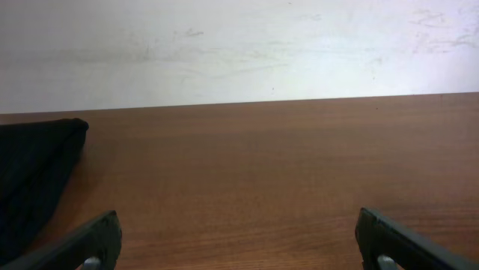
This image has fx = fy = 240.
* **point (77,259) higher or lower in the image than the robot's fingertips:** lower
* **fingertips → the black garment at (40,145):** 356 millimetres
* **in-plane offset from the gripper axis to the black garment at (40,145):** 270 millimetres left, 85 millimetres down
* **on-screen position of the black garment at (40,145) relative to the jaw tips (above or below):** above
